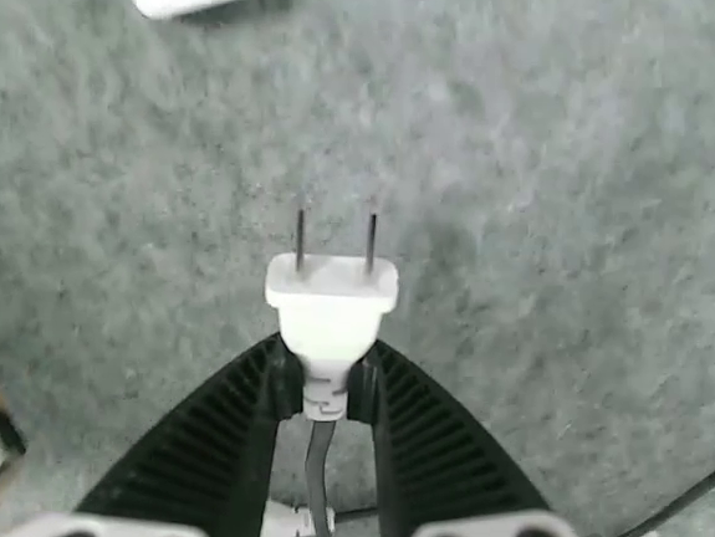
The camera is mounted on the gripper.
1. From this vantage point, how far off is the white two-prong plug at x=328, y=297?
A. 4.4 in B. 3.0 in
A
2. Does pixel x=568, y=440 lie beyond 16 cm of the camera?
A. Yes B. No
A
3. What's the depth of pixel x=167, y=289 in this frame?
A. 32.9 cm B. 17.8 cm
B
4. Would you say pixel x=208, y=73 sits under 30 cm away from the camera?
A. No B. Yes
B
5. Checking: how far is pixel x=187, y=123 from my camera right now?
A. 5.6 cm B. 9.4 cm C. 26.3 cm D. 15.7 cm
D
